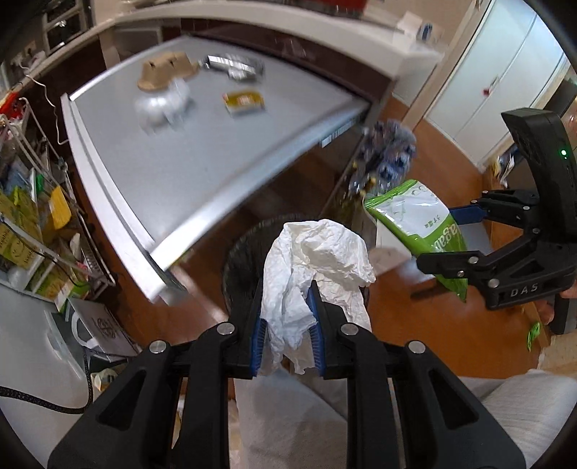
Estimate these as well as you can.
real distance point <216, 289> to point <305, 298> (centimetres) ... 80.8
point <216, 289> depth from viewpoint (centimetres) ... 83.7
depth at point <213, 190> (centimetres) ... 19.5
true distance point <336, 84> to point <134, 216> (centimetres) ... 36.0
